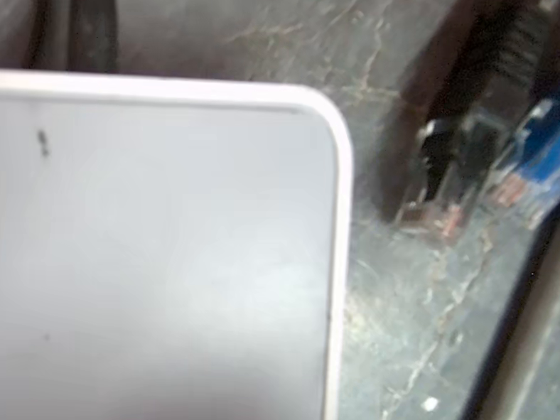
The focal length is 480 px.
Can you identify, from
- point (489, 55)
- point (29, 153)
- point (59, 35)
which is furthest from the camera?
point (489, 55)

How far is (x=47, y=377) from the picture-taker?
5.9 centimetres

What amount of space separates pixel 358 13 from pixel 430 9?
0.049 ft

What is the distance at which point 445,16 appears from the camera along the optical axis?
0.375 feet

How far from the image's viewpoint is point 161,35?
9.2cm

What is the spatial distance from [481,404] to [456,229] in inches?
1.67

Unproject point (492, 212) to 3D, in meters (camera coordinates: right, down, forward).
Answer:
(0.040, 0.001, 0.120)

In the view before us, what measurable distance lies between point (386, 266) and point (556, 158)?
34mm

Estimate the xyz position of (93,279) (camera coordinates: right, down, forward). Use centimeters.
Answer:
(-2.5, 0.9, 6.2)

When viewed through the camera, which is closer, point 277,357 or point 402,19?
point 277,357

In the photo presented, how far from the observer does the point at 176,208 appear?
0.220ft

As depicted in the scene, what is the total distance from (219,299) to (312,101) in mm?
30

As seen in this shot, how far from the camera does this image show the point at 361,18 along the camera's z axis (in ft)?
0.352

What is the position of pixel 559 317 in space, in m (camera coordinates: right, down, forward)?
(0.056, 0.022, 0.129)

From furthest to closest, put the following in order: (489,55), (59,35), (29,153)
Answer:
(489,55)
(59,35)
(29,153)

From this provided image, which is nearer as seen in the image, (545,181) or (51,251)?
(51,251)

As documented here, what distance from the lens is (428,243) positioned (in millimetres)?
114

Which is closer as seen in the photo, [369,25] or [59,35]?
[59,35]

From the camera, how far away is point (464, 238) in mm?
119

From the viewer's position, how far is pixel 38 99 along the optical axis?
58 millimetres

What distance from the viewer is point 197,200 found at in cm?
6.9

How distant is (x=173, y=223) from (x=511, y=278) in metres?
0.085
